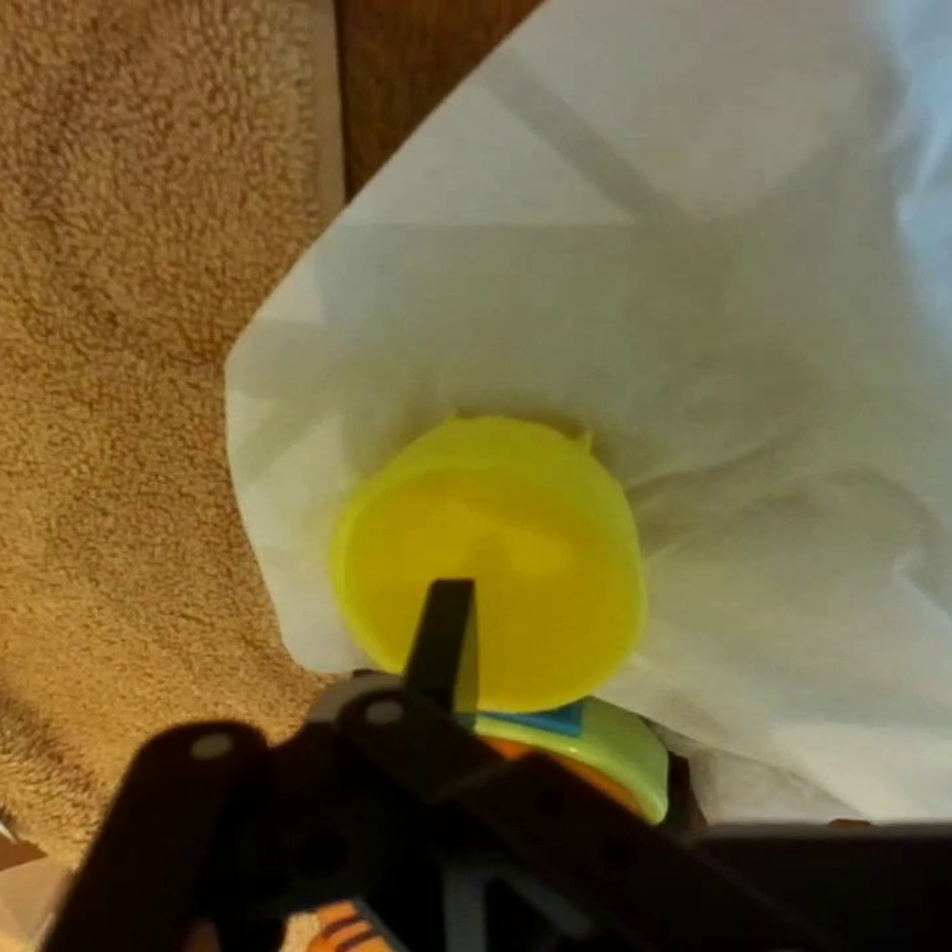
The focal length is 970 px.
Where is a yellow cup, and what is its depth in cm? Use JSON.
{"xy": [500, 570], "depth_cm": 18.0}
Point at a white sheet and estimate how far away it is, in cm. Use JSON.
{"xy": [738, 332], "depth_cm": 17.0}
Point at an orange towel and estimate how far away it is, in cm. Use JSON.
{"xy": [39, 332], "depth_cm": 20.0}
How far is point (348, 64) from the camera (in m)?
0.163
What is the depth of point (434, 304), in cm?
17.8
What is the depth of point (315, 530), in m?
0.205
